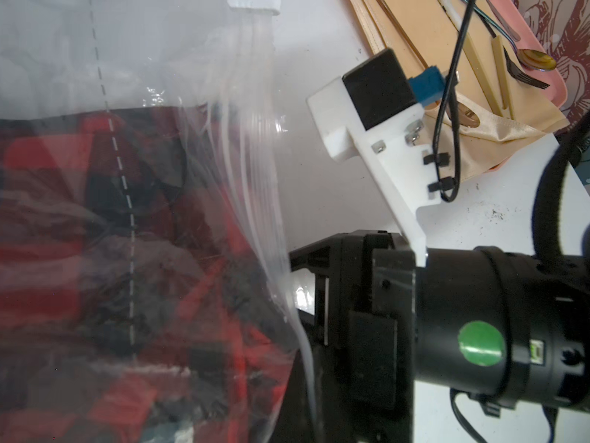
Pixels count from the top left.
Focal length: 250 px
Q1. Depth of the point at (286, 426) from the viewer in inches?
A1. 2.5

Q2. what is distance of the point at (550, 39) to the camera
Use inches.
A2. 13.7

Q3. Give me the direct distance from the point at (463, 305) to the point at (286, 426). Use inches.
A3. 3.0

Q4. Estimate the distance between the camera and the point at (466, 385). Use inches.
A4. 3.7

Q5. What's the camera's distance to the point at (481, 147) in inches?
A5. 10.7

Q6. Range to the point at (511, 173) in inches?
A6. 11.7

Q7. Could you estimate how far the point at (463, 305) is from the camera in inches?
A7. 3.7

